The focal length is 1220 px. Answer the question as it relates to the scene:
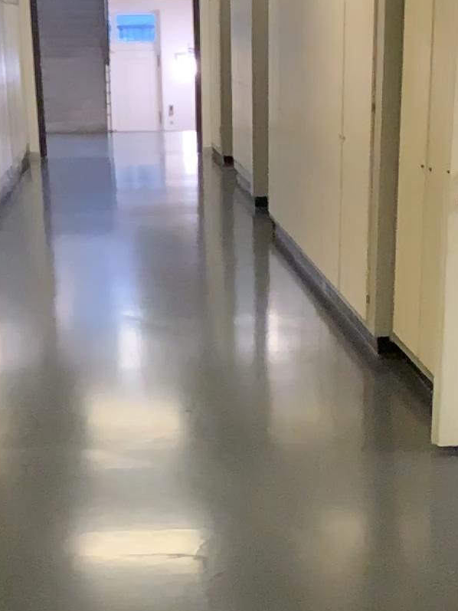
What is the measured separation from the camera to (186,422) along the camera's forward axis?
15.5ft

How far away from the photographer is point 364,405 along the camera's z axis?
4.90 m

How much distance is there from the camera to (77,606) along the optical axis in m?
3.24

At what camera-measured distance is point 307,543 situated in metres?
3.62

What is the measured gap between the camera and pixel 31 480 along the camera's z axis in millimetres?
4178
